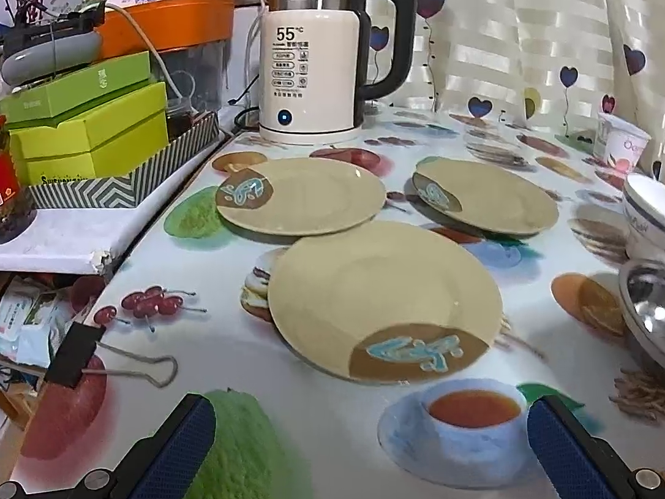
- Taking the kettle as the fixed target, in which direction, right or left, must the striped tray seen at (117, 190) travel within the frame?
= right
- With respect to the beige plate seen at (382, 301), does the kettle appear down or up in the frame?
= up
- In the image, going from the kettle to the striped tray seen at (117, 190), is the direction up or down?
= down
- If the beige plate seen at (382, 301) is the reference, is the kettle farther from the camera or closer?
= farther
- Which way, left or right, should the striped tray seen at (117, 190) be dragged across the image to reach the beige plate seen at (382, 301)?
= right
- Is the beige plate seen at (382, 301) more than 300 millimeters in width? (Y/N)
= N.
